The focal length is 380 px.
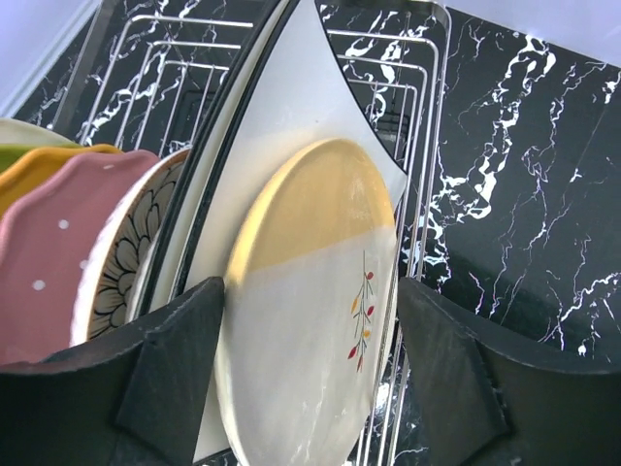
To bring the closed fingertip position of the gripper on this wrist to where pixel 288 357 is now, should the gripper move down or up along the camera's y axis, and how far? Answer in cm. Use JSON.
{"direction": "down", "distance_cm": 4.2}

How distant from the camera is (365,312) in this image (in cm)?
28.0

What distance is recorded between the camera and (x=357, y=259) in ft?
0.86

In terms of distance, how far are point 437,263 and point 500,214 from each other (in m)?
0.08

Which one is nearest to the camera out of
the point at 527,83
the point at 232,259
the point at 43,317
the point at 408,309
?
the point at 408,309

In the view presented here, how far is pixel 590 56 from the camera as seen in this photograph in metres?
0.40

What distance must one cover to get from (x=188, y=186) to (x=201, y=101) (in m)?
0.33

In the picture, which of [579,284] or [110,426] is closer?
[110,426]

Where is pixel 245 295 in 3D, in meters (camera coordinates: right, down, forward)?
(-0.029, 0.025, 0.161)

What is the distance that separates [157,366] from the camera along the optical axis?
0.09 metres

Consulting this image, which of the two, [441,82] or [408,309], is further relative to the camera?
[441,82]

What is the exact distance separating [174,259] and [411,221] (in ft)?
0.90

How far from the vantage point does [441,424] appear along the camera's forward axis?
10.1 cm

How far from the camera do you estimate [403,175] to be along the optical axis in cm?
33.1

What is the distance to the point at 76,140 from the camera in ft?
1.44

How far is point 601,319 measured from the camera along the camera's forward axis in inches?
13.06

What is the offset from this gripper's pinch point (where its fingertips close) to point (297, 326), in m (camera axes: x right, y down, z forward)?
(-0.007, 0.028, 0.051)

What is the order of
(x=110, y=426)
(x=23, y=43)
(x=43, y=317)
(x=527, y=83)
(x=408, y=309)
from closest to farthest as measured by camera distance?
(x=110, y=426) → (x=408, y=309) → (x=43, y=317) → (x=527, y=83) → (x=23, y=43)

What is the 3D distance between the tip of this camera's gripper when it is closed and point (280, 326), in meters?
0.05

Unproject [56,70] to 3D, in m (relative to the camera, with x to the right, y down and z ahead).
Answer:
(-0.320, -0.207, 0.467)

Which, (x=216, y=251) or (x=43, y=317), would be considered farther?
(x=43, y=317)

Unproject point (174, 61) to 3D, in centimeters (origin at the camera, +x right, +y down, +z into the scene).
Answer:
(-16.6, -20.8, 44.6)

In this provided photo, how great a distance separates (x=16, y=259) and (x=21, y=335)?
44mm

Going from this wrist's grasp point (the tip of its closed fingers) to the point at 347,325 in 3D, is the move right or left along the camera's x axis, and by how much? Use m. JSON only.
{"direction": "right", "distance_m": 0.024}

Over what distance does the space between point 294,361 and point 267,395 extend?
0.084 ft

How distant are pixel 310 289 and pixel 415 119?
0.860 ft

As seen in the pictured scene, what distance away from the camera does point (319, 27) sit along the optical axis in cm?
18.2
